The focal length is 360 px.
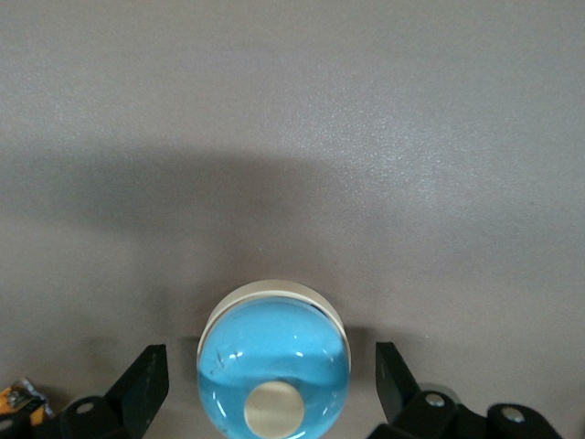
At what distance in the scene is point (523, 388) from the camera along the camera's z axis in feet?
0.528

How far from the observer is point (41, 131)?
0.143 meters

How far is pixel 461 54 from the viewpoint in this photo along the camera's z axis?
0.140 m

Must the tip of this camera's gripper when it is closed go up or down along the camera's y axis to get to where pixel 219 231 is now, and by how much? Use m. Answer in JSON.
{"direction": "up", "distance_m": 0.055}

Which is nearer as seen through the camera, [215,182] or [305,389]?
[305,389]

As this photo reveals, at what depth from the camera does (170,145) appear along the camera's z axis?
144 millimetres

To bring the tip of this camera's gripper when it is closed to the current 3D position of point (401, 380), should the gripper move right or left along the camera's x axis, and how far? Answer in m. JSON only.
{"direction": "right", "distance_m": 0.047}

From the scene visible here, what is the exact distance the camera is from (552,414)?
0.163 meters

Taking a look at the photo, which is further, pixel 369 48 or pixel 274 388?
pixel 369 48

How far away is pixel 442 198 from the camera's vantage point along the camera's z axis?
0.486 ft

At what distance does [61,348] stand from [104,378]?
2.3 cm

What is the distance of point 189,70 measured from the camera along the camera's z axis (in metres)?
0.140

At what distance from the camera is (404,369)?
12.4 centimetres

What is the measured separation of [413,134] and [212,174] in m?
0.084

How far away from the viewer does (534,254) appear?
15.2 centimetres

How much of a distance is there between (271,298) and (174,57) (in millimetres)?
103

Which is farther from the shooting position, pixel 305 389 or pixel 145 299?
pixel 145 299

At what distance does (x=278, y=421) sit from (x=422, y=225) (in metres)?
0.094

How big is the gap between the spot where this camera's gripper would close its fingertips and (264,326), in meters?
0.042

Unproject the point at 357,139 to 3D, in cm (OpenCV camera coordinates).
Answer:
(2.6, -3.3, 14.5)

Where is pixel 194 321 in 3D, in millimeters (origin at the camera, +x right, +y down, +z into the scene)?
(-44, 44, 155)

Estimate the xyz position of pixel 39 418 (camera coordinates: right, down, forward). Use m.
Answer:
(-0.110, 0.085, 0.152)

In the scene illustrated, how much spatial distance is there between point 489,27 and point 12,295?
229 millimetres

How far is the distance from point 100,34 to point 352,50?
0.327 ft

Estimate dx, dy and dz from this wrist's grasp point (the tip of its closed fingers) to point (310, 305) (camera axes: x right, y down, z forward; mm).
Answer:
(17, -26, -22)
